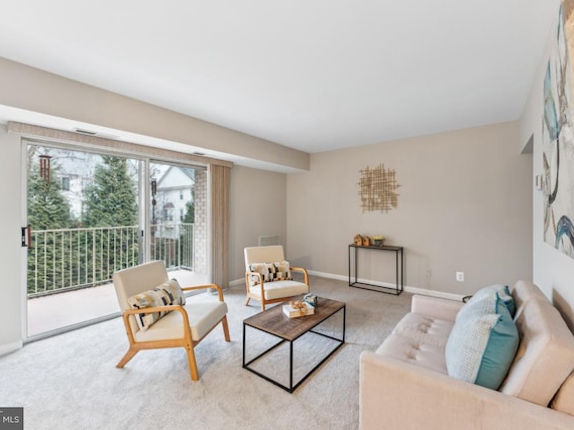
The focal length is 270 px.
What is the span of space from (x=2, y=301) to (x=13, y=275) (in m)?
0.24

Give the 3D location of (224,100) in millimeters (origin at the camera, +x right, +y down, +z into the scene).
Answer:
(-633, -1156, 2671)

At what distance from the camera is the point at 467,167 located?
3791 mm

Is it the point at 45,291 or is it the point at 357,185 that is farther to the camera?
the point at 357,185

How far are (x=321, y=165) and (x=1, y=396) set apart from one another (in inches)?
189

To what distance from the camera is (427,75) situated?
7.49 ft

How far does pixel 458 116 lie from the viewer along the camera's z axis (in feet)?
10.9

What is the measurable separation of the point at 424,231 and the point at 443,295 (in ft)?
3.14

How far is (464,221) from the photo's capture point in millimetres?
3826

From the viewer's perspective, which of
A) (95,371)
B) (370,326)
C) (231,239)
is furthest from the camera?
(231,239)

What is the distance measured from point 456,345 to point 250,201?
3861 mm

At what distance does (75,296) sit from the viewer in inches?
143

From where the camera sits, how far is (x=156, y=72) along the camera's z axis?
2116mm

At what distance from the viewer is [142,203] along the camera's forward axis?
11.1 feet

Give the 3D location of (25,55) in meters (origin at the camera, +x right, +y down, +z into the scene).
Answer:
(-1.89, -1.15, 1.87)

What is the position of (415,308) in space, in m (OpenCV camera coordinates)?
(1.09, 0.80, 2.34)

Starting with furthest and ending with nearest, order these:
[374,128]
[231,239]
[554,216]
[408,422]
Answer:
[231,239] → [374,128] → [554,216] → [408,422]

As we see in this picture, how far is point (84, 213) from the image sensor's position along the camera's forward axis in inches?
127

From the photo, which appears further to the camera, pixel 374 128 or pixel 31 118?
pixel 374 128

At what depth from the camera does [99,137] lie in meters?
2.74

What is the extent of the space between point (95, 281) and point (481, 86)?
16.9 ft

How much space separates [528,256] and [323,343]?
2883 millimetres

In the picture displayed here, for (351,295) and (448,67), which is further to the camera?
(351,295)
